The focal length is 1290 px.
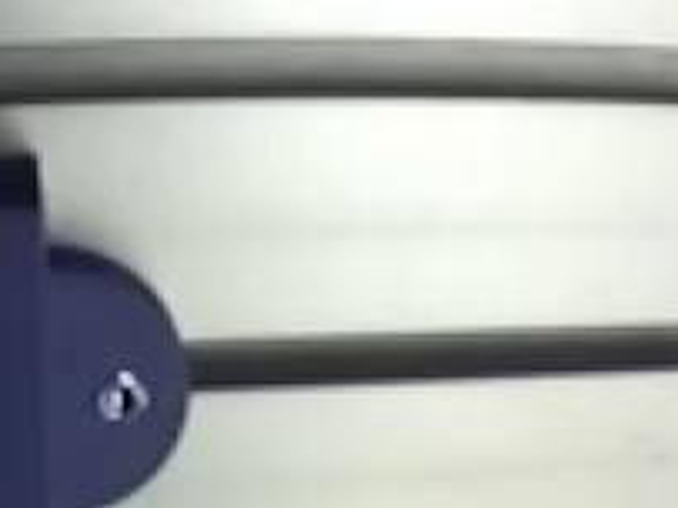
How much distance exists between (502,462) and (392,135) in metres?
0.066

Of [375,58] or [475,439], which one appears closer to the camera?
[375,58]

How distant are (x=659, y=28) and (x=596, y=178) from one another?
28 mm

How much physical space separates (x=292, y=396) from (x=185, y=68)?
0.059 m

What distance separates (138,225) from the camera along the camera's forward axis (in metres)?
0.199

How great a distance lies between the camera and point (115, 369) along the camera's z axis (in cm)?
19.7

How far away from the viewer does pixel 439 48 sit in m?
0.206

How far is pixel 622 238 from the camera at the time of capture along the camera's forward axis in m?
0.221

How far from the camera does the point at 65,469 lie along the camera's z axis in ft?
0.651

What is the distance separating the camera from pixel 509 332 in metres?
0.227

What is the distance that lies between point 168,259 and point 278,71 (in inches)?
1.36

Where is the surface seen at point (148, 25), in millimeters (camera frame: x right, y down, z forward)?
(-27, -34, 187)

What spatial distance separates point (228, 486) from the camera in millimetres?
220

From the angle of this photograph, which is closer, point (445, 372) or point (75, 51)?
point (75, 51)

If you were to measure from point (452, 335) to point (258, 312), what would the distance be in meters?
0.037

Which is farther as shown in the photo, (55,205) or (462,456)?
(462,456)

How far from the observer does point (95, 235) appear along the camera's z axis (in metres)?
0.198

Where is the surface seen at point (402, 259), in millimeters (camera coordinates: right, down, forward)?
(10, 1, 212)

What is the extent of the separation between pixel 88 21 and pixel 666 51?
0.316 feet

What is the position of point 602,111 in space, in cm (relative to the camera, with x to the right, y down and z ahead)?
(4.5, -2.4, 21.2)

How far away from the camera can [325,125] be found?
7.91 inches
